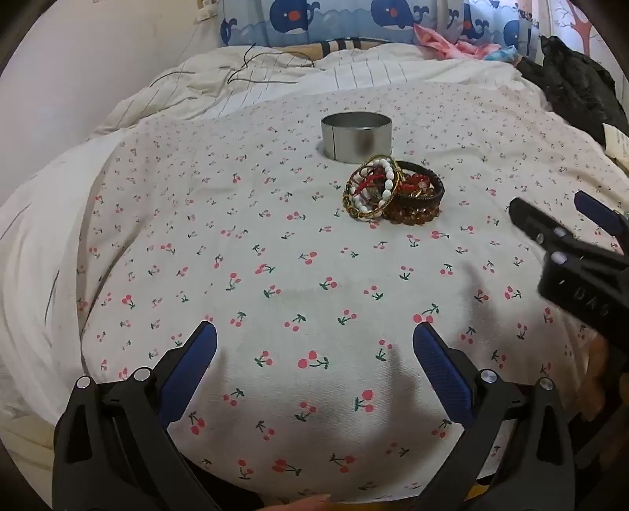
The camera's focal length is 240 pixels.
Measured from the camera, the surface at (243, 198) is 28.5 cm away.
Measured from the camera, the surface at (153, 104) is 52.8 cm away.
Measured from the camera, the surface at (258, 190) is 29.2 cm away.
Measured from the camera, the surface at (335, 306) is 16.1 cm away.
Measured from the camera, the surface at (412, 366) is 12.6 cm away.
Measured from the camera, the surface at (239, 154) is 35.4 cm away.
